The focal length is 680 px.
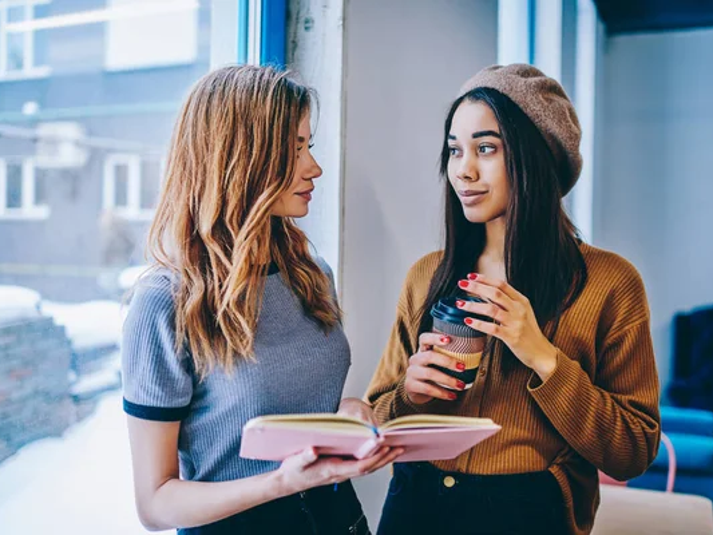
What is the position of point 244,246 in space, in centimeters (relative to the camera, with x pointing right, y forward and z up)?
(-18, 108, 3)

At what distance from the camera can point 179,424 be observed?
102cm

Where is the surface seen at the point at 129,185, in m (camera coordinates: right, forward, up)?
(-0.51, 1.54, 0.19)

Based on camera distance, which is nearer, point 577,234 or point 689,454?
point 577,234

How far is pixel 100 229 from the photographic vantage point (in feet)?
4.91

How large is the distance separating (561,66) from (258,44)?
2.39m

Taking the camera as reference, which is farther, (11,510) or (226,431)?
(11,510)

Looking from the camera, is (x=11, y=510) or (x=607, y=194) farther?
(x=607, y=194)

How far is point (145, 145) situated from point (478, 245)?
81 centimetres

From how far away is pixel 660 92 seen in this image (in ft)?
15.1

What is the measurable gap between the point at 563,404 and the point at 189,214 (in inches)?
27.4

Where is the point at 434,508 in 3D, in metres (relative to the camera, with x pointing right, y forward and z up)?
(0.14, 1.22, -0.44)

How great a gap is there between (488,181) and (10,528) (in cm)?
110

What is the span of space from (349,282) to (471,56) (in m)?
1.08

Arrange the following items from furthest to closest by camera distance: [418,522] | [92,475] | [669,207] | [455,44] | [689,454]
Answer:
1. [669,207]
2. [689,454]
3. [455,44]
4. [92,475]
5. [418,522]

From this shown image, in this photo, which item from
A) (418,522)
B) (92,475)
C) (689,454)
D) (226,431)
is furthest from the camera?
(689,454)

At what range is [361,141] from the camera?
1.61 m

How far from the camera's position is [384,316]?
1.81m

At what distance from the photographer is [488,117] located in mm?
1283

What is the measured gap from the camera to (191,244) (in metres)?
1.09

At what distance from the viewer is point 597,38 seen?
4.23 meters

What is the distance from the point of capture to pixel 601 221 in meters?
4.72

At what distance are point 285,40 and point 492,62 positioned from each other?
45.0 inches
